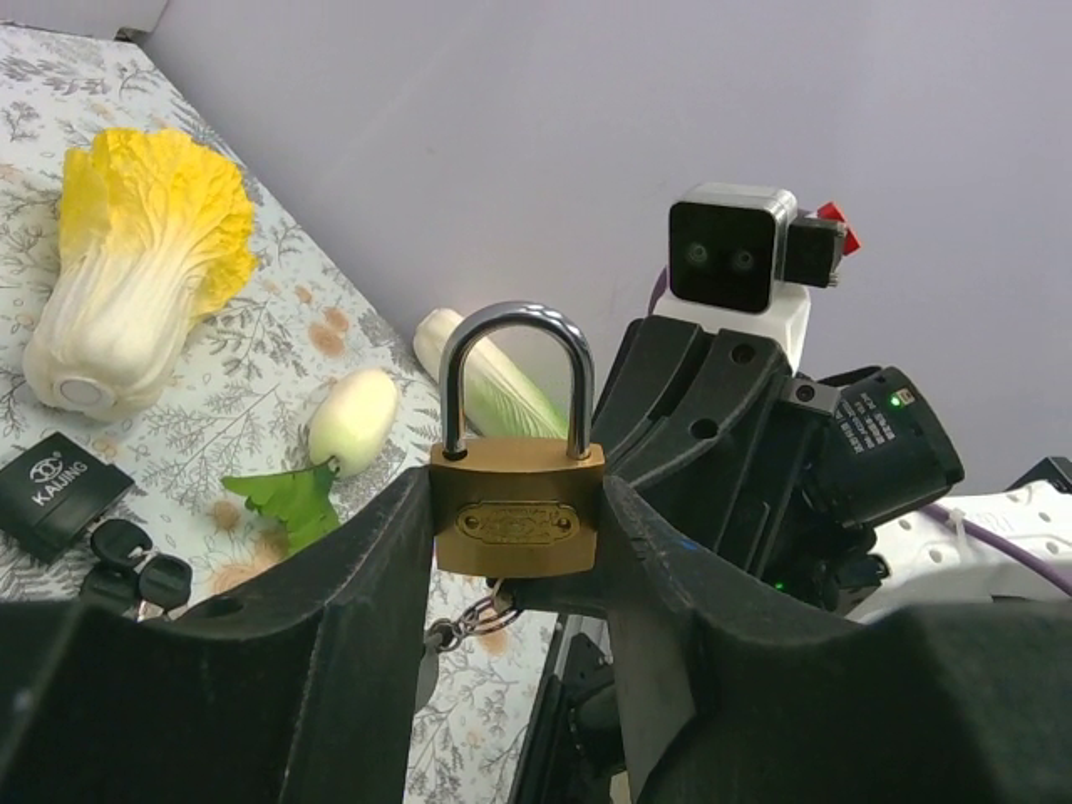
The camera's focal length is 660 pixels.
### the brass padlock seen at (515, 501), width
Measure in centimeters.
3.0 cm

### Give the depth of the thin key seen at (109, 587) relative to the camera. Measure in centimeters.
34.0 cm

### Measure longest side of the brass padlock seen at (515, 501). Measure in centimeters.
6.0 cm

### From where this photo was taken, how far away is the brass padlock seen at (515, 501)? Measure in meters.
0.138 m

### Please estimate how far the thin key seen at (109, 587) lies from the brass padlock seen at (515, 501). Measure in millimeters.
304 mm

